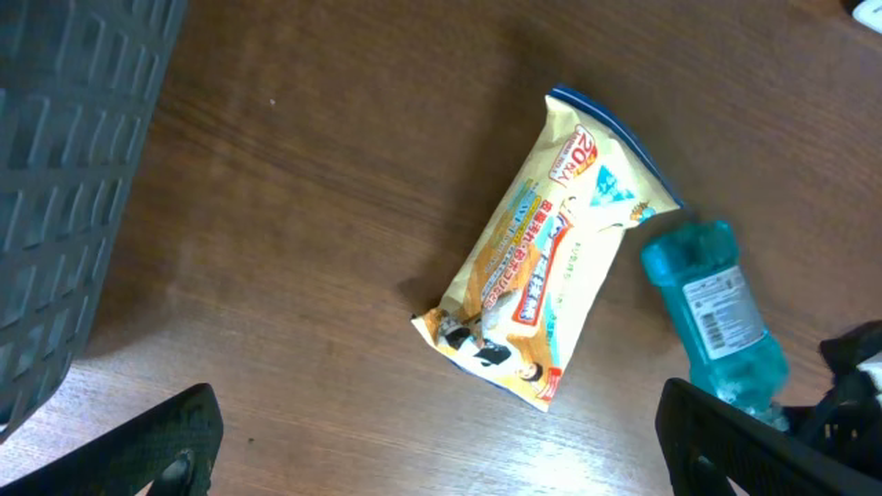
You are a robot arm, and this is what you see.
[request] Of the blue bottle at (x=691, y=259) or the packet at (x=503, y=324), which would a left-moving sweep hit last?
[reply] The packet.
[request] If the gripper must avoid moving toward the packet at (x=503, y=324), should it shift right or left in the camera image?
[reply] Left.
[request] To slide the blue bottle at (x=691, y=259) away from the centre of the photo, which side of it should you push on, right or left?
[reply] Left.
